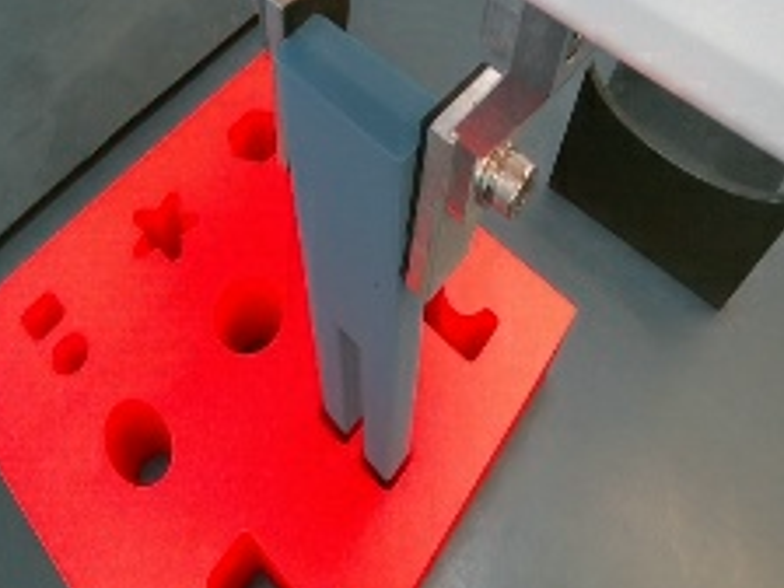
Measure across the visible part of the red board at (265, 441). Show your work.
Physical size: about 23.0 cm
Edge pixels: (35, 257), (426, 570)
Apparent size = sqrt((426 - 35)^2 + (570 - 257)^2) = 501 px
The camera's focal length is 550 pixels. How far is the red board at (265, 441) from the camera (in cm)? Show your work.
Depth = focal length * physical size / apparent size = 550 * 23.0 / 501 = 25.2 cm
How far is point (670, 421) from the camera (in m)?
0.300
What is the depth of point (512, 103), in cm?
10.1
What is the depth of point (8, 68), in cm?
34.9
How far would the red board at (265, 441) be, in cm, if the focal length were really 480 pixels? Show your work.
Depth = focal length * physical size / apparent size = 480 * 23.0 / 501 = 22.0 cm
